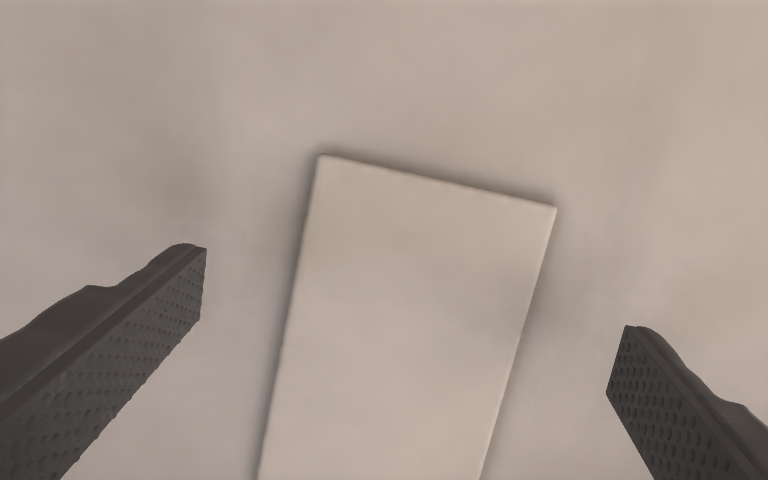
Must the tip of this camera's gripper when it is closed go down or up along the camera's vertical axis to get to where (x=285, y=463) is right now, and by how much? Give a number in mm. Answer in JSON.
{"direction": "down", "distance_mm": 56}

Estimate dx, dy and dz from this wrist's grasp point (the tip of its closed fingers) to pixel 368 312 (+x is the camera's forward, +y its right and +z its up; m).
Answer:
(0.020, -0.013, 0.001)

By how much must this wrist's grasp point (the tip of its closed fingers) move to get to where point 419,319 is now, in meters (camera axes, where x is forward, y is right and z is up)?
(0.020, 0.004, -0.002)

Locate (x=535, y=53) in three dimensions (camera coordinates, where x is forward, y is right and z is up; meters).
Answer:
(0.208, 0.047, 0.058)

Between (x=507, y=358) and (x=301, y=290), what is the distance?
0.074 m

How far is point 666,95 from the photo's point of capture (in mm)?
209

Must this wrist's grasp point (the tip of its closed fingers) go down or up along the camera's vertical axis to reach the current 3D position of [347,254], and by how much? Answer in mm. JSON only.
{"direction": "up", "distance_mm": 20}

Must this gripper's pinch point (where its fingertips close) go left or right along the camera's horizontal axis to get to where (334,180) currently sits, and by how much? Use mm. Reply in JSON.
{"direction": "left", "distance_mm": 24}

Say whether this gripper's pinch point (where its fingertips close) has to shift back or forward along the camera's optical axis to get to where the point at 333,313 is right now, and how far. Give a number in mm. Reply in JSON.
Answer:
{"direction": "forward", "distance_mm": 21}

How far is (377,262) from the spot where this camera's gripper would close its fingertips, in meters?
0.026

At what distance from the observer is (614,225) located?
22.0 centimetres

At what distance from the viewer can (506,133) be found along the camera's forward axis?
21.4 centimetres

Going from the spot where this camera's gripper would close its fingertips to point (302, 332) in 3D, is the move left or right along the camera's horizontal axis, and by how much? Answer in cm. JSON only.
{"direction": "left", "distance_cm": 3.6}

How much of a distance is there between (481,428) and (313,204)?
0.323ft

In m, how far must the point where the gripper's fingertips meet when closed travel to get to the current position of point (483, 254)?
0.035

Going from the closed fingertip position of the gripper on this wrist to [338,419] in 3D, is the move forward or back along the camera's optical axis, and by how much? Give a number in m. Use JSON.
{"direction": "forward", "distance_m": 0.031}

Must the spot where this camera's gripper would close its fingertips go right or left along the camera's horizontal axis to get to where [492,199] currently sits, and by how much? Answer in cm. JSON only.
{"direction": "right", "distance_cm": 2.7}

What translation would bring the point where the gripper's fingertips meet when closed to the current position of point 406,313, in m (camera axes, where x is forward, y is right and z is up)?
(0.019, 0.000, 0.000)

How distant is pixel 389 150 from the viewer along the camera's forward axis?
0.218 metres

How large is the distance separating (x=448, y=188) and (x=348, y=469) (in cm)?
10.9
